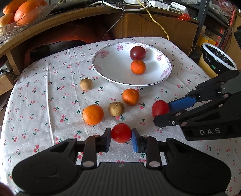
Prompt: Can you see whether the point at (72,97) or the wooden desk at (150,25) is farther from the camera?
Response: The wooden desk at (150,25).

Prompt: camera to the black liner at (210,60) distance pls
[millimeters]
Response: 415 mm.

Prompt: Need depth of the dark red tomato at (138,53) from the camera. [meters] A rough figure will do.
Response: 0.25 m.

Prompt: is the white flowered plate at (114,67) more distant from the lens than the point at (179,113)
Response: Yes.

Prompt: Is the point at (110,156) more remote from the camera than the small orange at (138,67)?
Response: No.

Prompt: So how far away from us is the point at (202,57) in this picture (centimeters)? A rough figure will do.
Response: 48 cm.

